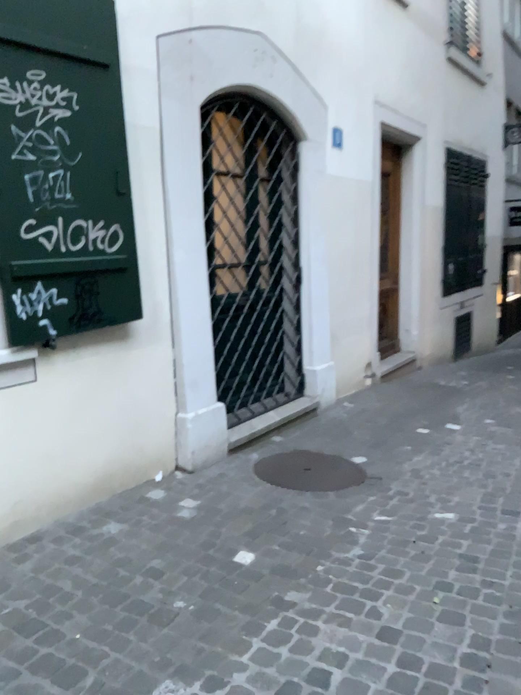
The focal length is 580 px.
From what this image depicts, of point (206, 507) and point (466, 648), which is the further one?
point (206, 507)

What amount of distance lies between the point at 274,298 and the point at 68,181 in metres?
2.25

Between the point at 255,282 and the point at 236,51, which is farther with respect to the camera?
the point at 255,282

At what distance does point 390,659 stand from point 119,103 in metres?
2.77

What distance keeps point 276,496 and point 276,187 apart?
102 inches

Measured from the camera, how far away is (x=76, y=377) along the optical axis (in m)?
3.00

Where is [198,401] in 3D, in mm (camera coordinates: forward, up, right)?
(3697, -393, -389)

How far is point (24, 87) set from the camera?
256 cm

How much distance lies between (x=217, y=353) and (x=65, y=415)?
4.59 feet

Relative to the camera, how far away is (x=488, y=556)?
2.60 m

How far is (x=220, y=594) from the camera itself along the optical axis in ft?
7.56

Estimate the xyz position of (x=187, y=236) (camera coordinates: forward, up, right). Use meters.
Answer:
(3.57, 0.64, -0.44)

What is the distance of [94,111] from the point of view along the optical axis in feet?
9.45

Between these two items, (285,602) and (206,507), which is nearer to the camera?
(285,602)

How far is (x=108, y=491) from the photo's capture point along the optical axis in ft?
10.6

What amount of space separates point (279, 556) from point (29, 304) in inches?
63.2

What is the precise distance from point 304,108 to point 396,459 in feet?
9.21

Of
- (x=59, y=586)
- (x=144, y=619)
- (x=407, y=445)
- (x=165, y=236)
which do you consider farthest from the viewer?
(x=407, y=445)

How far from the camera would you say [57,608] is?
2205 millimetres

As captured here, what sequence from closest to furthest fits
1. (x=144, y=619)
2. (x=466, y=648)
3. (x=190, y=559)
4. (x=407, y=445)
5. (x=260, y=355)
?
(x=466, y=648) → (x=144, y=619) → (x=190, y=559) → (x=407, y=445) → (x=260, y=355)

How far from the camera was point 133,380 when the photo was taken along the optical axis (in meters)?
3.33

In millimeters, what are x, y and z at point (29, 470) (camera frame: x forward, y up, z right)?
(2803, -625, -1105)

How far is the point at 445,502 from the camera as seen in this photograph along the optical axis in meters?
3.21
